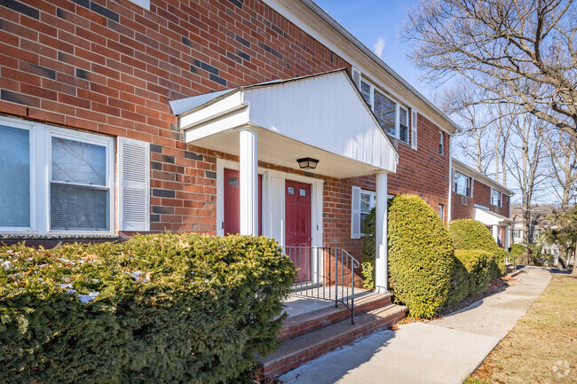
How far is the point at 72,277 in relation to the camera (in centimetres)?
204

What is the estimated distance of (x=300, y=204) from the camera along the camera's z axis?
7109mm

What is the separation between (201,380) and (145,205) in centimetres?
238

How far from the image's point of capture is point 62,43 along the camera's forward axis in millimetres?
3613

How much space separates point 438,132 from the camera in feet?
42.8

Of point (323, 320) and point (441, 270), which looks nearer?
point (323, 320)

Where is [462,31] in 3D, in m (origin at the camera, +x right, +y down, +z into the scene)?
(5.25, -4.86, 10.50)

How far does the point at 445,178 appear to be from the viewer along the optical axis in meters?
13.4

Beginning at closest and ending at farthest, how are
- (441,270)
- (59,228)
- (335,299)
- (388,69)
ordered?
(59,228) < (335,299) < (441,270) < (388,69)

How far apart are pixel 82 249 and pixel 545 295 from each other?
12.2m

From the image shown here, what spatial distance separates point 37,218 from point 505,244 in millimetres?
26537

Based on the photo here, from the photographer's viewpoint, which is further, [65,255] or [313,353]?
[313,353]

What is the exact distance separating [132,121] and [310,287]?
4.44m

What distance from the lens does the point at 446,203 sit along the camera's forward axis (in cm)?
1344

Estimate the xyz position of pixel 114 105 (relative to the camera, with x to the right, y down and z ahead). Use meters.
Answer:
(-2.02, -1.00, 4.02)

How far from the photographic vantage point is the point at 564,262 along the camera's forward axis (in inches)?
953

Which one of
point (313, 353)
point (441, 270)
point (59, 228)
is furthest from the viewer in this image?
point (441, 270)

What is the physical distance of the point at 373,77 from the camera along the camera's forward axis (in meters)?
9.12

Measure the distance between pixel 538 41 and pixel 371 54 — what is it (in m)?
5.10

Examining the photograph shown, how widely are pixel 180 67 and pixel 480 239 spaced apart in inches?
450

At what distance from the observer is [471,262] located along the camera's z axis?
28.0 ft

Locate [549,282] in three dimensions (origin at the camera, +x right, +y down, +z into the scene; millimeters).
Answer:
(10285, 3562, 13656)

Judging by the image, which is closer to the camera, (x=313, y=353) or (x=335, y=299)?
(x=313, y=353)
